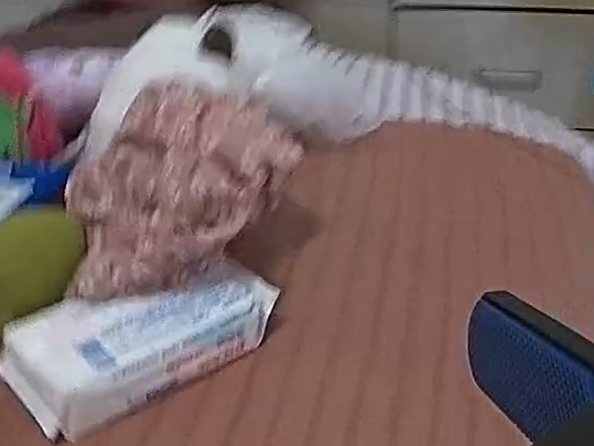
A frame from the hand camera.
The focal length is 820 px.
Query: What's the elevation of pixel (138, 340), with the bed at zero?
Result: It's 0.022 m up.
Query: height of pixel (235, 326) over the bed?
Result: Its height is 0.015 m.
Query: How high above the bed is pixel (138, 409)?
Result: It's 0.000 m up.
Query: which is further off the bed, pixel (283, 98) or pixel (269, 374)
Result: Pixel (283, 98) is higher.
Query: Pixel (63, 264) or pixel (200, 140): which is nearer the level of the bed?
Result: Pixel (63, 264) is lower.
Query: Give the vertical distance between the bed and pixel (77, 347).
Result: Its height is 0.021 m.
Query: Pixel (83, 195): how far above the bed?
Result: Its height is 0.033 m.
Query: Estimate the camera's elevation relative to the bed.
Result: It's 0.188 m up.
